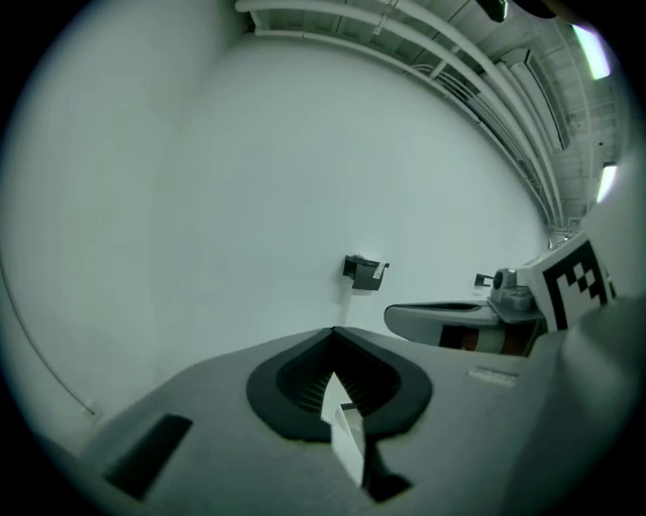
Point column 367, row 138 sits 62.8 centimetres from the camera.
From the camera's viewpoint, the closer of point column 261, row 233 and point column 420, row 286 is point column 261, row 233.
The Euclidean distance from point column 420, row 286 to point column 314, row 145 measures 91.5 centimetres.
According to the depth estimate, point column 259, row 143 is 55.3 centimetres from the camera.
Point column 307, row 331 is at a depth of 69.6 centimetres.
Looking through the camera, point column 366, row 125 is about 61.7 centimetres away.
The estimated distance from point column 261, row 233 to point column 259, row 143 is 40.9 centimetres.
